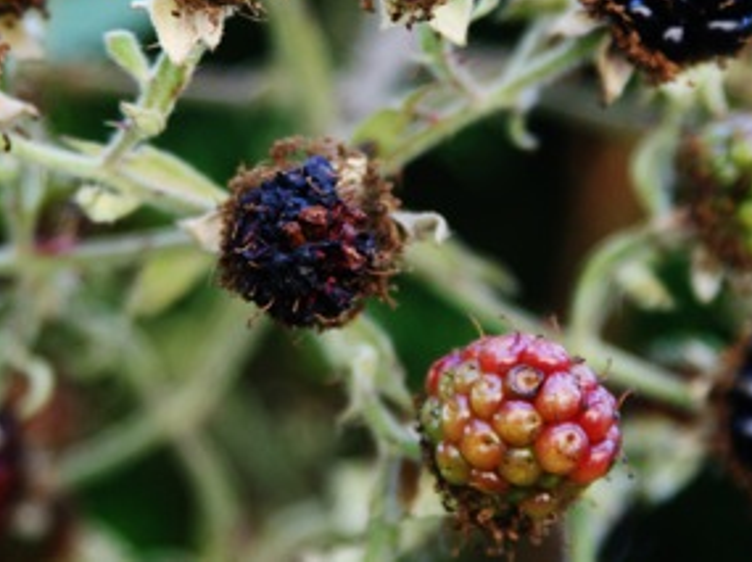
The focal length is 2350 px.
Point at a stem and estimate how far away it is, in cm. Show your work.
Pixel: (492, 98)
Opposite edges: (383, 164), (600, 32)
Span in pixels = √((600 − 383)² + (164 − 32)²) = 254 px
Real span ≈ 1.9 cm
Distance = focal length × real span ÷ span in pixels = 2350 × 1.9 ÷ 254 = 17.6 cm
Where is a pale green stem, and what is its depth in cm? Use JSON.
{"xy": [72, 257], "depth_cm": 18.4}
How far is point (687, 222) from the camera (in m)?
0.19
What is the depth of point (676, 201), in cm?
19.4
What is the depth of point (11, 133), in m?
0.17
